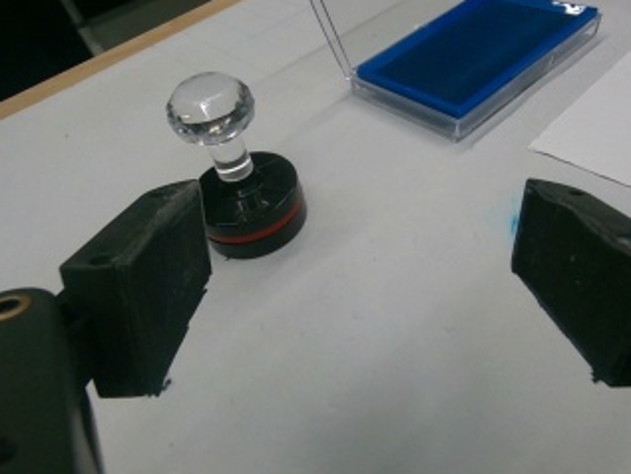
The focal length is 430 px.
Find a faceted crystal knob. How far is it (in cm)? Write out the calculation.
Position in the image: (210, 104)
Endpoints: (199, 144), (250, 94)
Size in pixels = √((250 − 199)² + (144 − 94)²) = 71 px
Actual size ≈ 2.8 cm
Distance = focal length × actual size ÷ size in pixels = 430 × 2.8 ÷ 71 = 17.0 cm
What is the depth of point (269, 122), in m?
0.278
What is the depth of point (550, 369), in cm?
14.8
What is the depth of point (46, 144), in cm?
31.2
